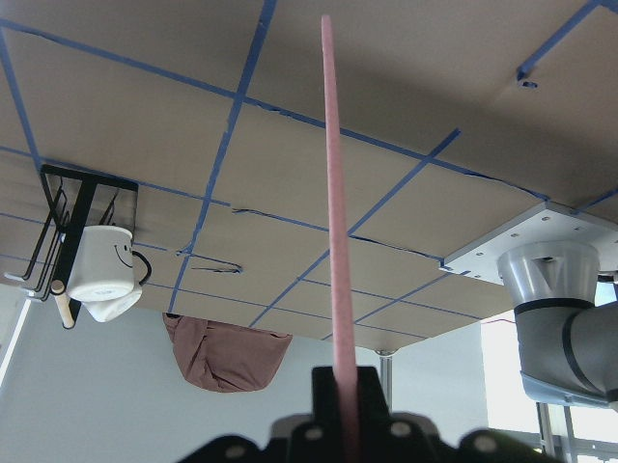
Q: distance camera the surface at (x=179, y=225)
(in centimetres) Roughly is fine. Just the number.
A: 72
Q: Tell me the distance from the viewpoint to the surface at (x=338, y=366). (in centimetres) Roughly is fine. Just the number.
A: 14
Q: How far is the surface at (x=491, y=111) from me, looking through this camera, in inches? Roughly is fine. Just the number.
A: 18
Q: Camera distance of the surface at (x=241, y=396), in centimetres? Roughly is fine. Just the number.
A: 134
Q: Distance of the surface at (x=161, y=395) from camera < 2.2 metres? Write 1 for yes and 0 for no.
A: 1
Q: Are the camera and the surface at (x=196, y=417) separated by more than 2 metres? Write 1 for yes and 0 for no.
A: 0
